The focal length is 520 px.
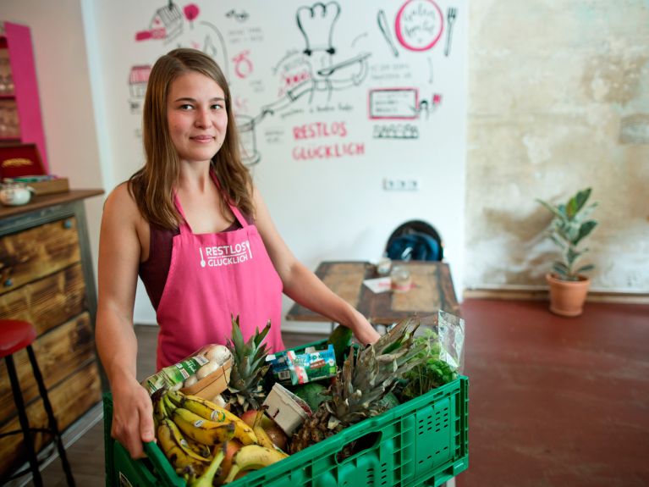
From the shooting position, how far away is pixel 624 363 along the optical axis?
11.6ft

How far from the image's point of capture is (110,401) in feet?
3.39

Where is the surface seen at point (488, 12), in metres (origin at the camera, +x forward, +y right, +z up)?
(4.34, 1.38, 1.94)

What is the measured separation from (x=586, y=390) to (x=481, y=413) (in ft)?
2.48

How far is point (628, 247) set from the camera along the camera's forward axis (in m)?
4.54

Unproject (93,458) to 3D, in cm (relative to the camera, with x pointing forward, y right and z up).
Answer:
(278, -125, -116)

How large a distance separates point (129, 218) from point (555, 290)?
156 inches

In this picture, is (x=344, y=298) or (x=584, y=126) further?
(x=584, y=126)

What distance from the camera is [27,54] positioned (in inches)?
166

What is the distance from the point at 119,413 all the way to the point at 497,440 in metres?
2.36

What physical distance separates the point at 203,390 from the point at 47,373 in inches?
88.0

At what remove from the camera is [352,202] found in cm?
420

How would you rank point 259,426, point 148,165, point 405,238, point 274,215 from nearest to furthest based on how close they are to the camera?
1. point 259,426
2. point 148,165
3. point 405,238
4. point 274,215

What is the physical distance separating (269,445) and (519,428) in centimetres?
232

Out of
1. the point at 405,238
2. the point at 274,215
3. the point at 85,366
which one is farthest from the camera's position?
the point at 274,215

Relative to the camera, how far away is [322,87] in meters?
4.02

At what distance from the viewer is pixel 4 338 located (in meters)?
2.13

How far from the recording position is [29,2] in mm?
4145

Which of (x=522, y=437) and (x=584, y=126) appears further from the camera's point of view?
(x=584, y=126)

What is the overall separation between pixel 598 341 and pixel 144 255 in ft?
11.9

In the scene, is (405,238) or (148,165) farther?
(405,238)

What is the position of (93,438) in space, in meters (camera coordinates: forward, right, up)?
(2.96, -1.33, -1.12)

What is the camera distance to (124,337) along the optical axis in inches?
47.0
